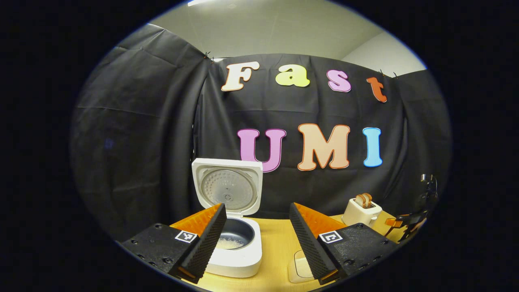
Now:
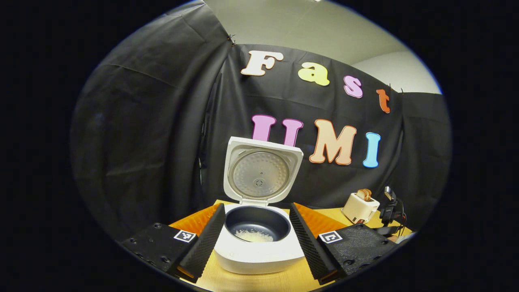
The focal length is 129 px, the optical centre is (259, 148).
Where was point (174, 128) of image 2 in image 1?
[165, 151]
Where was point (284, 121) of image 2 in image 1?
[267, 132]
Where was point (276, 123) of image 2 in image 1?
[260, 135]
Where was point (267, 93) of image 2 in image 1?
[247, 106]
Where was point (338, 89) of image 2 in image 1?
[321, 86]
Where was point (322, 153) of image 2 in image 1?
[311, 160]
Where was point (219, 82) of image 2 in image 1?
[201, 103]
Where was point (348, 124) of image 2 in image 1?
[338, 123]
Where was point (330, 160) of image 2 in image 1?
[322, 166]
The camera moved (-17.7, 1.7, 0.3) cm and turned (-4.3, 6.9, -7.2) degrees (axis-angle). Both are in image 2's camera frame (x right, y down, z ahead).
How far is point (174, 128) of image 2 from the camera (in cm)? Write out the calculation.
Match in image 1: (165, 151)
Lens distortion: too large to triangulate
Estimated depth ≈ 48.7 cm
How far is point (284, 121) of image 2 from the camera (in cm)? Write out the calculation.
Match in image 1: (267, 132)
Lens distortion: small
Corrected for the turn = (267, 132) rotated by (4.3, -6.9, 7.2) degrees = (254, 122)
Parallax in x = 254 − 284 = -30 px
Pixels from centre = 254 − 259 = -5 px
Depth = (focal length × move right − pixels from centre × move ahead) / parallax = (129 × (-17.7) − (-5) × 0.3) / (-30) = (-2283.3 − (-1.5)) / (-30) = -2281.8 / (-30) = 76.1 cm
